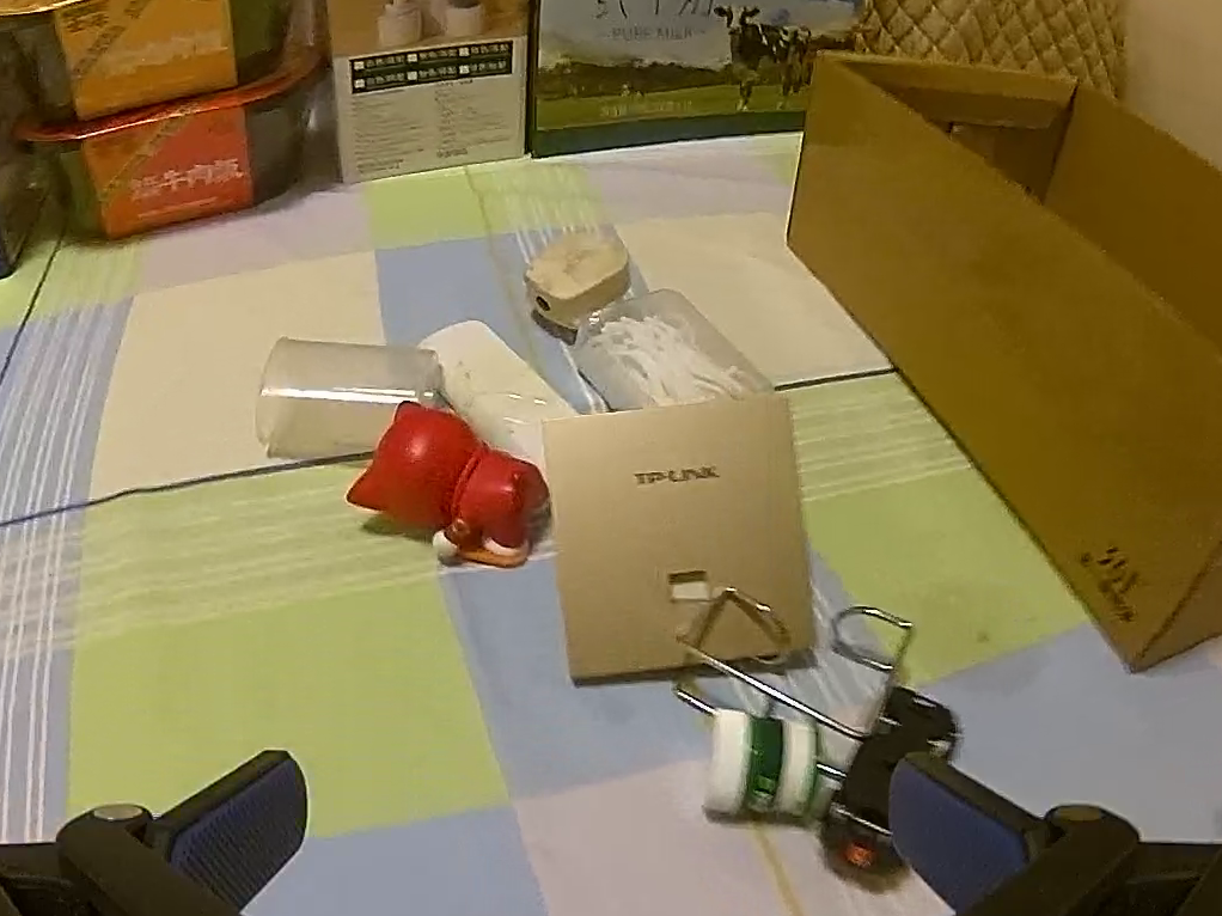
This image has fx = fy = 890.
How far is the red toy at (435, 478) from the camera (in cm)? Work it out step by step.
Physical size ~ 6.7 cm
Edges: (379, 443), (530, 537)
Size in the image = sqrt((530 - 379)**2 + (537 - 443)**2) = 178 px
Depth = focal length * physical size / size in the image = 890 * 6.7 / 178 = 33.5 cm
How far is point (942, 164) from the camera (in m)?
0.354
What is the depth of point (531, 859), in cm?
25.5
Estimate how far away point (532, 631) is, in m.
0.315
